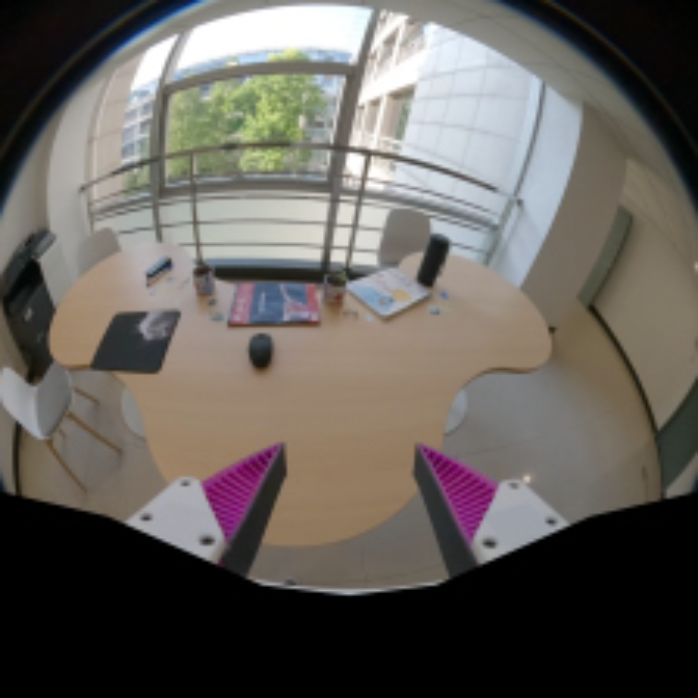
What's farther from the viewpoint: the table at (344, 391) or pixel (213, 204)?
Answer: pixel (213, 204)
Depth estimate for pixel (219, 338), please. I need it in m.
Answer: 0.7 m
